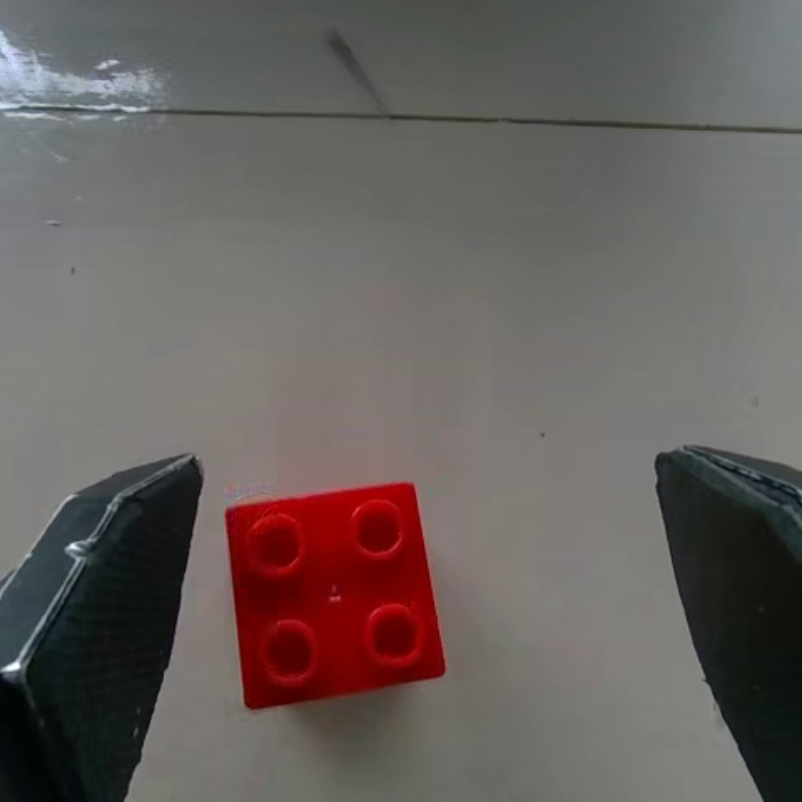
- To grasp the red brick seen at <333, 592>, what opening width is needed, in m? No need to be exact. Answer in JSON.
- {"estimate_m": 0.03}
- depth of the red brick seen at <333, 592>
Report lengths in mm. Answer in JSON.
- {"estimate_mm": 98}
